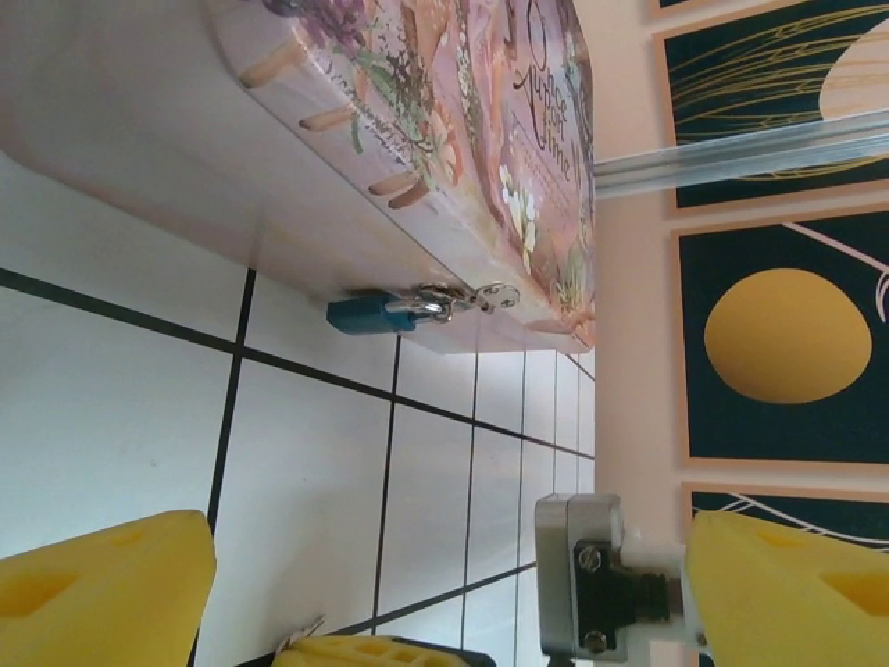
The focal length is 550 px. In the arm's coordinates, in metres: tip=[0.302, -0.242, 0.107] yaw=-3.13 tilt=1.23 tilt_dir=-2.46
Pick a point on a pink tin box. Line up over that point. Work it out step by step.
Pink tin box: pixel (418, 124)
Spot straight below the gripper: (90, 502)
Offset right in the image ~ 0.006 m
Offset up in the image ~ 0.082 m
Image right, in the arm's axes = (cos(yaw), sin(yaw)) = (cos(-3.13), sin(-3.13)) = (-1.000, -0.012)
Image up, in the arm's axes = (-sin(yaw), cos(yaw)) = (0.012, -1.000)
Move = offset right * image right + offset up * image up = 0.006 * (-1.000, -0.012) + 0.082 * (0.012, -1.000) = (-0.005, -0.082) m
Target = tip + move = (0.302, -0.242) + (-0.005, -0.082) = (0.297, -0.324) m
Distance to move = sqrt((-0.005)**2 + (-0.082)**2) = 0.082 m
Lined up to begin with (within 0.02 m)? 0.082 >= 0.02, so no
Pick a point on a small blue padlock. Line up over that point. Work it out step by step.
Small blue padlock: pixel (372, 313)
Spot straight below the gripper: (90, 502)
Offset right in the image ~ 0.075 m
Offset up in the image ~ 0.058 m
Image right, in the arm's axes = (cos(yaw), sin(yaw)) = (cos(-3.13), sin(-3.13)) = (-1.000, -0.012)
Image up, in the arm's axes = (-sin(yaw), cos(yaw)) = (0.012, -1.000)
Move = offset right * image right + offset up * image up = 0.075 * (-1.000, -0.012) + 0.058 * (0.012, -1.000) = (-0.074, -0.059) m
Target = tip + move = (0.302, -0.242) + (-0.074, -0.059) = (0.228, -0.301) m
Distance to move = sqrt((-0.074)**2 + (-0.059)**2) = 0.095 m
Lined up to begin with (within 0.02 m)? 0.095 >= 0.02, so no
